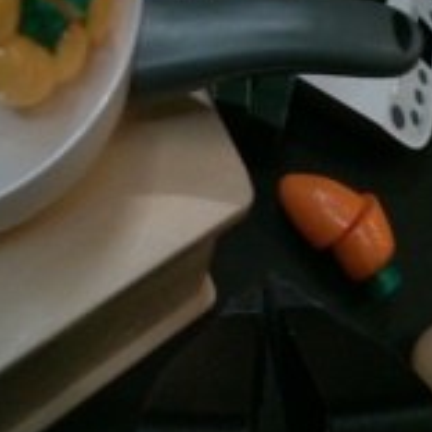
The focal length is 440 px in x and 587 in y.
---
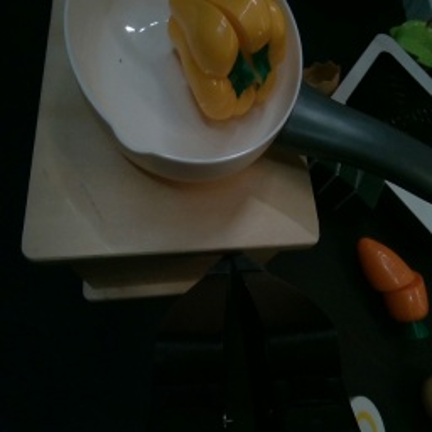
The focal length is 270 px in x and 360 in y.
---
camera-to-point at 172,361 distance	2.8 inches
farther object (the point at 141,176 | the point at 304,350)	the point at 141,176
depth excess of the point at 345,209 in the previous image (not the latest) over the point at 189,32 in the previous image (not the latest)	4.0 inches
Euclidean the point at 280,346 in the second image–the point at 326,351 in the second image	0.5 inches
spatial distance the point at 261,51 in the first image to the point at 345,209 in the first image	4.8 inches
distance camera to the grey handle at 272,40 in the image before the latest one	5.1 inches
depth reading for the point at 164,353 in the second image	2.8 inches
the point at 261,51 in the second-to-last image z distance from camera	5.1 inches
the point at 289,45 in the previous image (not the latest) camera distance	5.1 inches
